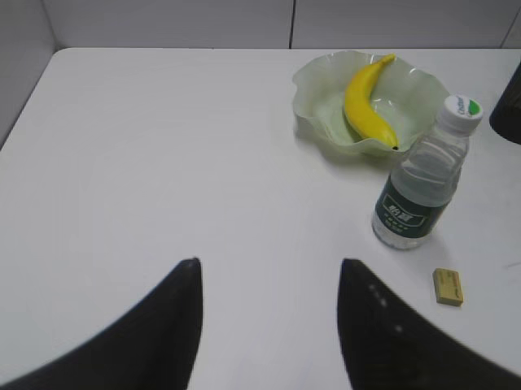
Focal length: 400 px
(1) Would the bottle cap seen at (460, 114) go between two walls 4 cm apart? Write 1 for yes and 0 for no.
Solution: 1
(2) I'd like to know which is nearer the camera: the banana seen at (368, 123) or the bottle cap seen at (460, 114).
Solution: The bottle cap
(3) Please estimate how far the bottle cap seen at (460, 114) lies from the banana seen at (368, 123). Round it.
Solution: Approximately 21 cm
